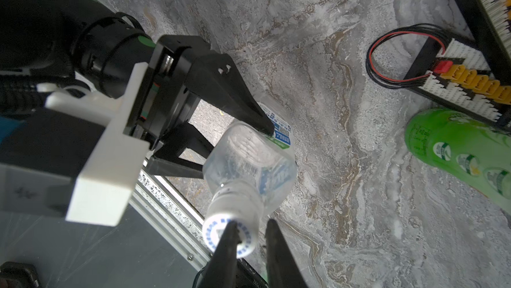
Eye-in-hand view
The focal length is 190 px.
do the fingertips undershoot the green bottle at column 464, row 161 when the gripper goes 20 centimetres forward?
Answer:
No.
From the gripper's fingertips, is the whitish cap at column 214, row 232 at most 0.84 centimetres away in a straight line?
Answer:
No.
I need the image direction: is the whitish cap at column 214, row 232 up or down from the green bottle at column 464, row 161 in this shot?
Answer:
down
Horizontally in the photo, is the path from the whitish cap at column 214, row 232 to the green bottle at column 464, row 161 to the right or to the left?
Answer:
right
